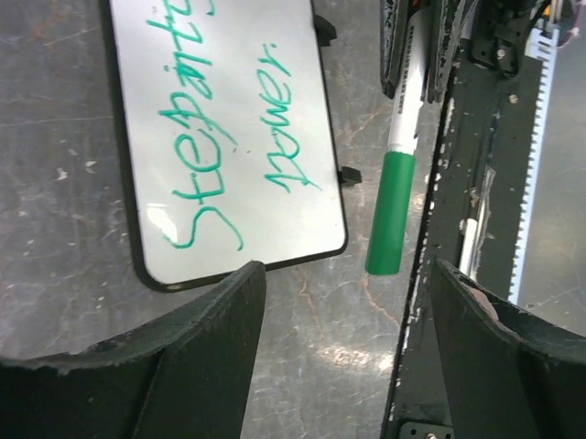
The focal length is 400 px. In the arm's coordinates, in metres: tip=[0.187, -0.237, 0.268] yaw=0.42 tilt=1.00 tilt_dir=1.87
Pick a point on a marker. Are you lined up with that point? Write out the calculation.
Marker: pixel (389, 223)
Where the gripper would land if lowered vertically: (305, 266)
Error right in the picture: about 0.010 m
Error up in the picture: about 0.015 m
Picture right, in the arm's axes = (cos(yaw), sin(yaw)) = (cos(0.42), sin(0.42)) = (0.913, 0.408)
Picture up, in the arm's axes = (-sin(yaw), cos(yaw)) = (-0.408, 0.913)
Move = error right * picture right + error up * picture up = 0.010 * (0.913, 0.408) + 0.015 * (-0.408, 0.913) = (0.003, 0.018) m
Goal = tip + move = (0.187, -0.237) + (0.003, 0.018) = (0.190, -0.219) m
Distance to move = sqrt(0.003^2 + 0.018^2) = 0.018 m
Lined up (within 0.02 m)? 0.018 < 0.02, so yes
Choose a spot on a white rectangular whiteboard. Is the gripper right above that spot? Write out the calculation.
White rectangular whiteboard: pixel (235, 185)
Where the gripper would land if lowered vertically: (305, 266)
Error right in the picture: about -0.055 m
Error up in the picture: about 0.058 m
Picture right, in the arm's axes = (cos(yaw), sin(yaw)) = (cos(0.42), sin(0.42)) = (0.913, 0.408)
Picture up, in the arm's axes = (-sin(yaw), cos(yaw)) = (-0.408, 0.913)
Move = error right * picture right + error up * picture up = -0.055 * (0.913, 0.408) + 0.058 * (-0.408, 0.913) = (-0.074, 0.031) m
Goal = tip + move = (0.187, -0.237) + (-0.074, 0.031) = (0.113, -0.206) m
Distance to move = sqrt((-0.074)^2 + 0.031^2) = 0.080 m
Lined up (within 0.02 m)? 0.080 >= 0.02, so no
